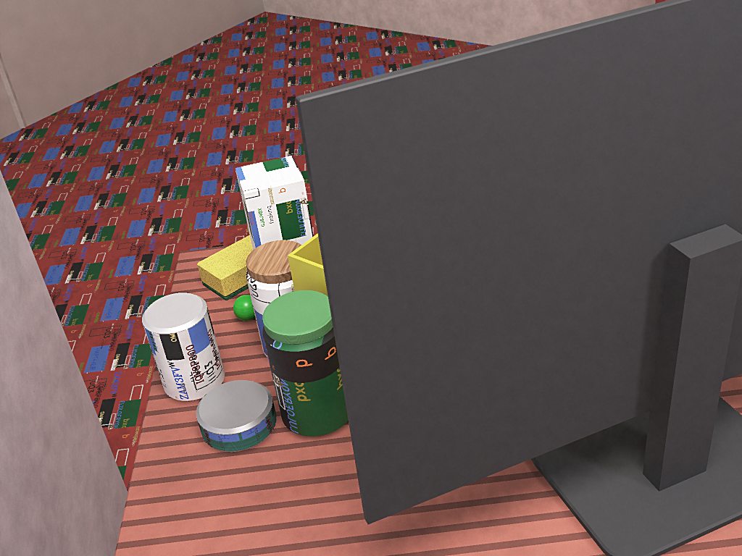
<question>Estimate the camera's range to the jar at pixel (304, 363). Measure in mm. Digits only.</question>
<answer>874</answer>
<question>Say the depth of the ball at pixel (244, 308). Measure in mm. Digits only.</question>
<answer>1103</answer>
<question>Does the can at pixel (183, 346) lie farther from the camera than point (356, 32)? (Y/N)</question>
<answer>N.</answer>
